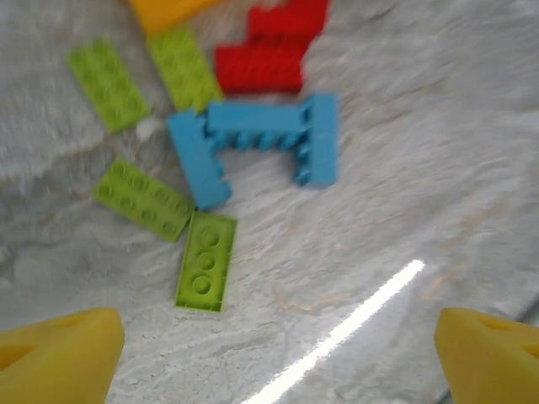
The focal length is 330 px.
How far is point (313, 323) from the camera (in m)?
0.239
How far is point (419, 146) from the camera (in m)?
0.272
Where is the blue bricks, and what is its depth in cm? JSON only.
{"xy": [253, 139], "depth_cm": 23.1}
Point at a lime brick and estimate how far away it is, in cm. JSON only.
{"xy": [205, 261], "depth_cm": 22.3}
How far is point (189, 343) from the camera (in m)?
0.223
